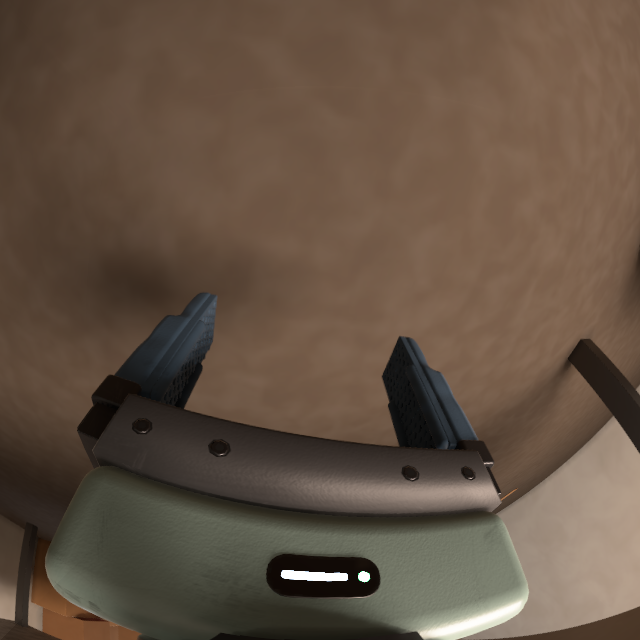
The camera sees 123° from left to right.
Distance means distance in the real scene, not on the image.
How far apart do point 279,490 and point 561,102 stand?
1.409 feet

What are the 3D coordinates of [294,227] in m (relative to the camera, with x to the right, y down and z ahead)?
(-0.023, -0.082, 0.255)

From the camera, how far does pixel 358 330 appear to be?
13.46 inches

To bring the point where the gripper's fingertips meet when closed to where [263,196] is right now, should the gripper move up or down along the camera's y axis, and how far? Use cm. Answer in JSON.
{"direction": "up", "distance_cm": 11.4}

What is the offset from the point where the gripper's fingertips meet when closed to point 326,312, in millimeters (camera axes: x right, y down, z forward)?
(15, -18, 165)

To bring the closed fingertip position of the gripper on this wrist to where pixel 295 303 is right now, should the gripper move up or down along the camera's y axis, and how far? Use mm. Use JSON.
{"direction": "up", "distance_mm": 27}

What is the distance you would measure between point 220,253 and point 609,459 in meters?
2.728

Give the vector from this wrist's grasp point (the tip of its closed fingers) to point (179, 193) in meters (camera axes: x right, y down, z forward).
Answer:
(-0.110, -0.116, 0.062)

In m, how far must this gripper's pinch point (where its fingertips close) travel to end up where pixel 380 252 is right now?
0.168

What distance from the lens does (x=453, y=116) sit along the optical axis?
209 millimetres

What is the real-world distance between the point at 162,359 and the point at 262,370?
0.270 meters

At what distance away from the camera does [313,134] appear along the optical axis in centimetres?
20.8

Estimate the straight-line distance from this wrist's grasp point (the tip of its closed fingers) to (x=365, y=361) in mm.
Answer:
237

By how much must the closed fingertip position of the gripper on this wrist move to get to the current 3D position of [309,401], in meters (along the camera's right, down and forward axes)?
(-0.007, 0.104, 0.253)

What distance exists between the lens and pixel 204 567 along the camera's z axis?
32mm

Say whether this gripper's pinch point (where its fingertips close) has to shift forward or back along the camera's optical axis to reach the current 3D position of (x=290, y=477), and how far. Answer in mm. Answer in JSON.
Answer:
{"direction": "back", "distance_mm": 99}

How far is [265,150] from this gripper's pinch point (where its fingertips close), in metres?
0.160

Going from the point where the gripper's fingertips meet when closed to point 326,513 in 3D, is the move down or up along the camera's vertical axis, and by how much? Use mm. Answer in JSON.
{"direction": "down", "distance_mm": 28}

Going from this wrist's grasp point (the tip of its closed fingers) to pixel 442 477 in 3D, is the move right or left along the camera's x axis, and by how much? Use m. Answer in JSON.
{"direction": "right", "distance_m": 0.038}

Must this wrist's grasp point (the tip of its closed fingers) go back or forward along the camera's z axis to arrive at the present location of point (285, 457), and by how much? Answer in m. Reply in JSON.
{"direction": "back", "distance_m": 0.095}
